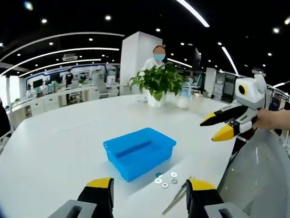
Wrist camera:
Between the blue container @ x=138, y=151 and the point at x=130, y=130, the one more in the foreground is the blue container @ x=138, y=151.
The z-distance from the camera to the point at x=197, y=115 is 0.684 meters.
The distance from the camera to the point at x=183, y=188 comes out to 0.188 meters.
The vector from the point at x=204, y=159 to the blue container @ x=138, y=151 has a length of 0.209 meters.
From the camera's viewpoint, the farther of the point at x=97, y=86 and the point at x=110, y=62 is the point at x=110, y=62.
Measured from the camera, the point at x=71, y=189 is 0.161 meters away.
Seen from the camera, the point at x=204, y=159 lies at a depth of 0.282 meters.
